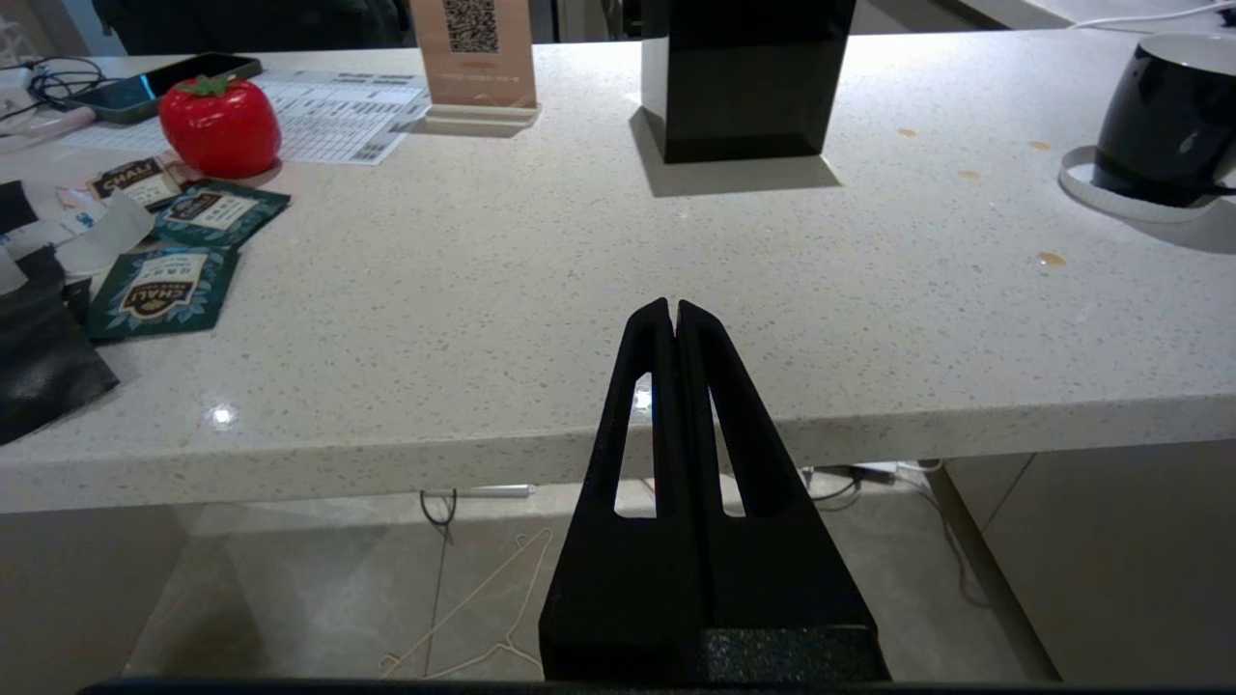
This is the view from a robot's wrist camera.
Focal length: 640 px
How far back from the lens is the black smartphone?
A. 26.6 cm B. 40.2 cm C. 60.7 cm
C
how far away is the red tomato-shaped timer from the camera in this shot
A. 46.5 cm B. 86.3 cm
A
